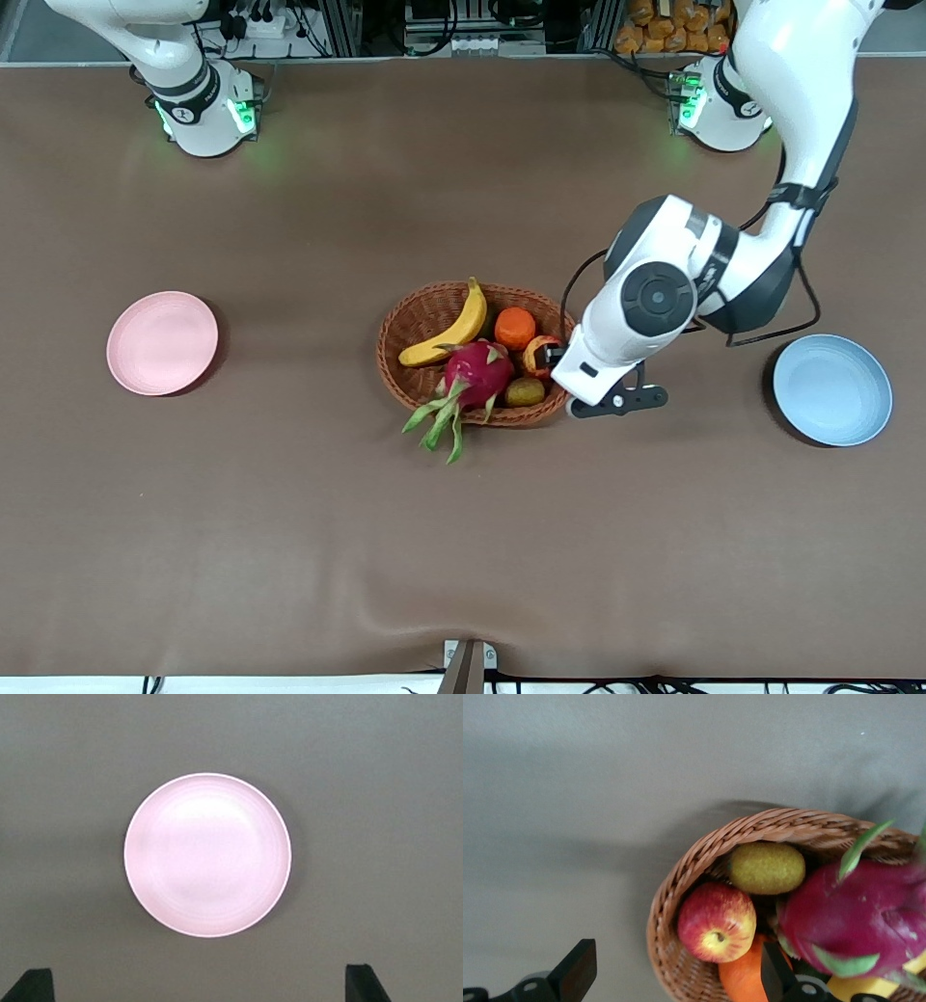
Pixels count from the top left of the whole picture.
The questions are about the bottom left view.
Do you know how wide the pink plate @ column 206, row 854 is?
1) 4.5 in 2) 7.7 in 3) 13.2 in

2

how far away is the pink plate @ column 206, row 854 from the camera in this shot
1) 12.6 in 2) 23.5 in

2

